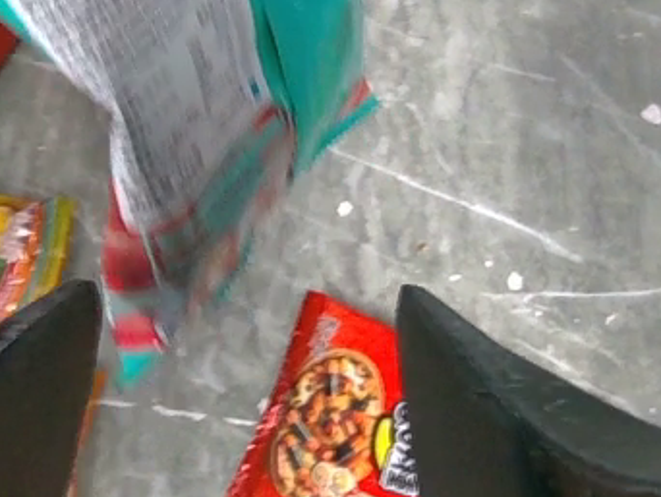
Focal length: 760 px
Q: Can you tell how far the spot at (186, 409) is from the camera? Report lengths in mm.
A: 406 millimetres
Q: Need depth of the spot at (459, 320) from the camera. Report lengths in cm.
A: 12.5 centimetres
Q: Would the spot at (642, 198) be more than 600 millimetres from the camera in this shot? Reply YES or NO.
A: NO
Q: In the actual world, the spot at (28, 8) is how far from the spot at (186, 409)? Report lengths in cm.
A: 32.0 centimetres
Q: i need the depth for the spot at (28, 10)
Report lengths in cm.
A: 11.3 centimetres
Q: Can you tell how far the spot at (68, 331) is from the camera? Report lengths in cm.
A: 13.0 centimetres
